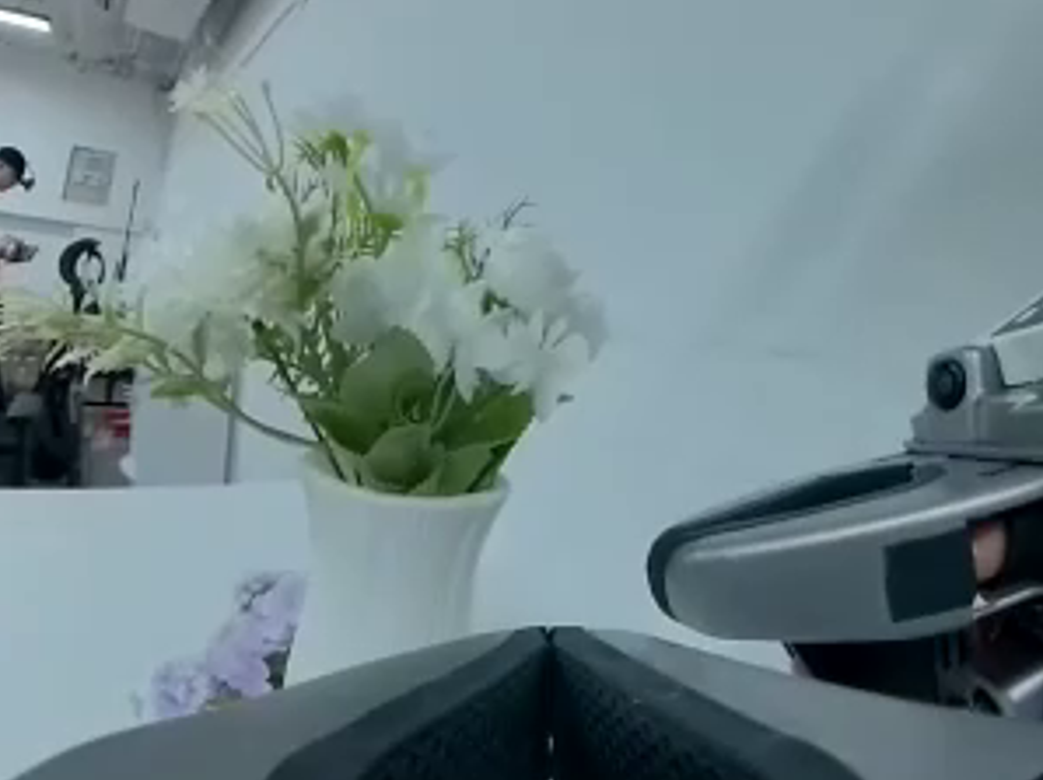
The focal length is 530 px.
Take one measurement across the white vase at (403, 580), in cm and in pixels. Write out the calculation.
True span ~ 6.6 cm
Edges: (305, 574), (473, 585)
Span in pixels = sqrt((473 - 305)**2 + (585 - 574)**2) = 168 px
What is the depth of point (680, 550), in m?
0.130
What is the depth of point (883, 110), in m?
0.388
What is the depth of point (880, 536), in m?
0.109
